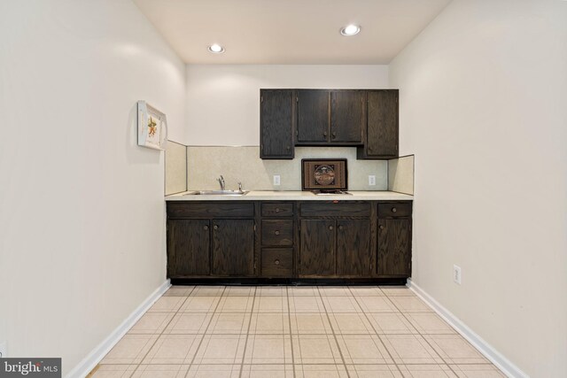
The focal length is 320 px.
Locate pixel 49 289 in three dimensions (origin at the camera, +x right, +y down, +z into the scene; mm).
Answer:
(-1074, 459, 1486)

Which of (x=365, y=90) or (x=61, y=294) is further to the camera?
(x=365, y=90)

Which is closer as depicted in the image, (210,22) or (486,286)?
(486,286)

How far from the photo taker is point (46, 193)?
1.47 meters

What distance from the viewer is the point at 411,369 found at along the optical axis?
6.02 feet

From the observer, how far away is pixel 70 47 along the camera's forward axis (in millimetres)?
1635

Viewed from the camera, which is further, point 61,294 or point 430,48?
point 430,48

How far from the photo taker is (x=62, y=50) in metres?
1.57

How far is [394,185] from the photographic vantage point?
3.59 metres

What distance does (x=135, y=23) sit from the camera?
7.88 ft

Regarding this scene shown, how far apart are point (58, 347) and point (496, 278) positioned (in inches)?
93.0

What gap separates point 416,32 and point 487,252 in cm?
200

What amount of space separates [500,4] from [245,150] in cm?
259

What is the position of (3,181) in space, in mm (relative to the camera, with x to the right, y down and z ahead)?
(-1078, -31, 1247)

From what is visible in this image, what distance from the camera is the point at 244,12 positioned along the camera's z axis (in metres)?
2.52

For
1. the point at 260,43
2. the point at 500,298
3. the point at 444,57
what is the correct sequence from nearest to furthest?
the point at 500,298
the point at 444,57
the point at 260,43

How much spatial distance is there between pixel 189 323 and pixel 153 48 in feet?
7.37

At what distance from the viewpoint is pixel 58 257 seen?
5.08ft

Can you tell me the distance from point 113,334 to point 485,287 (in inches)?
92.4

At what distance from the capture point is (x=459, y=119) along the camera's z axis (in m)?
2.28

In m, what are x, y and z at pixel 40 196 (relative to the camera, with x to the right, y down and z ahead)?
(-1.07, 0.03, 1.43)

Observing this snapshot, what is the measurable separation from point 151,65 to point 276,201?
5.24 feet

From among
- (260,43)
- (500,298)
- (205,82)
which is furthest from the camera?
(205,82)
